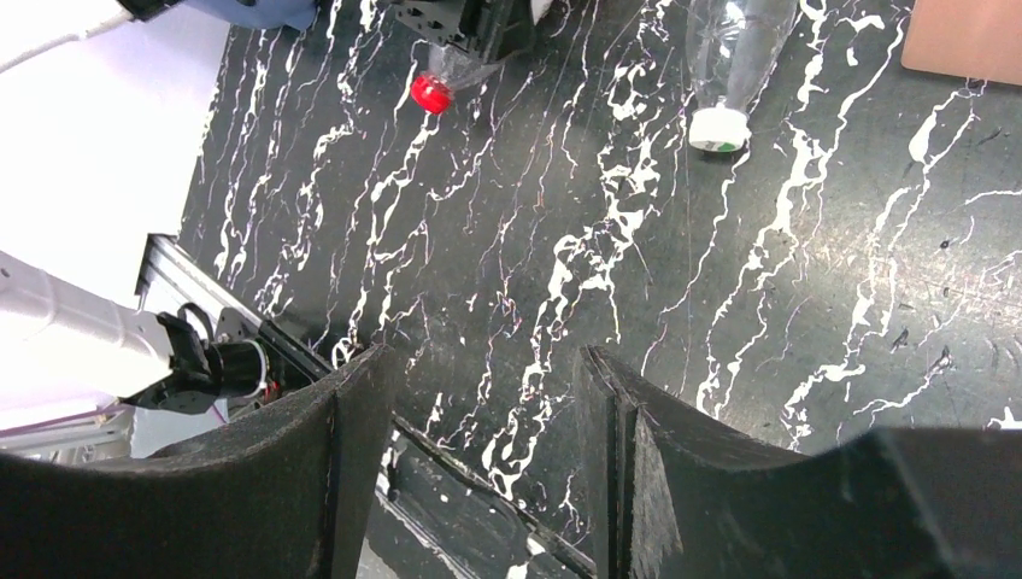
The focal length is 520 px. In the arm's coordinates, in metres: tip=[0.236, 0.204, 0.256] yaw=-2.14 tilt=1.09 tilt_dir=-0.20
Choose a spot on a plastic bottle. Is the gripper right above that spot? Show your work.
Plastic bottle: pixel (739, 29)
Spot straight below the gripper: (696, 346)
Error right in the picture ~ 0.044 m
Error up in the picture ~ 0.183 m
Picture right, in the arm's axes = (cos(yaw), sin(yaw)) = (cos(-2.14), sin(-2.14)) = (-0.539, -0.842)
Picture up, in the arm's axes = (-sin(yaw), cos(yaw)) = (0.842, -0.539)
Move = error right * picture right + error up * picture up = 0.044 * (-0.539, -0.842) + 0.183 * (0.842, -0.539) = (0.130, -0.136) m
Goal = tip + move = (0.236, 0.204) + (0.130, -0.136) = (0.366, 0.068) m
Distance to move = sqrt(0.130**2 + (-0.136)**2) = 0.188 m
Lined up (within 0.02 m)? 0.188 >= 0.02, so no
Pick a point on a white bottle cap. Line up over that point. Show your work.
White bottle cap: pixel (718, 129)
Spot straight below the gripper: (696, 346)
Error right in the picture ~ 0.030 m
Error up in the picture ~ 0.128 m
Picture right, in the arm's axes = (cos(yaw), sin(yaw)) = (cos(-2.14), sin(-2.14)) = (-0.539, -0.842)
Picture up, in the arm's axes = (-sin(yaw), cos(yaw)) = (0.842, -0.539)
Move = error right * picture right + error up * picture up = 0.030 * (-0.539, -0.842) + 0.128 * (0.842, -0.539) = (0.092, -0.094) m
Goal = tip + move = (0.236, 0.204) + (0.092, -0.094) = (0.328, 0.110) m
Distance to move = sqrt(0.092**2 + (-0.094)**2) = 0.132 m
Lined up already (within 0.02 m)? 0.132 >= 0.02, so no
